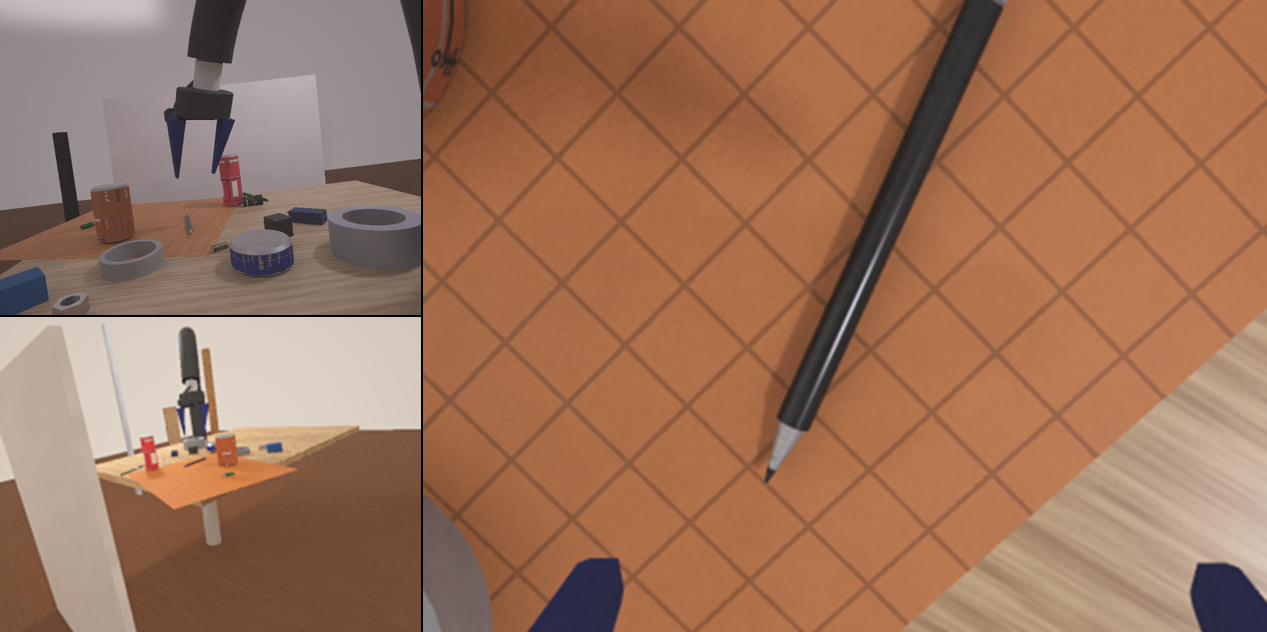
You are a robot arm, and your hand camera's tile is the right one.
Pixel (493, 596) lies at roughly 24.9 centimeters from the camera.
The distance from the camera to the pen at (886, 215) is 21.5 centimeters.
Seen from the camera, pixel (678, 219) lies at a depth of 22.9 centimeters.
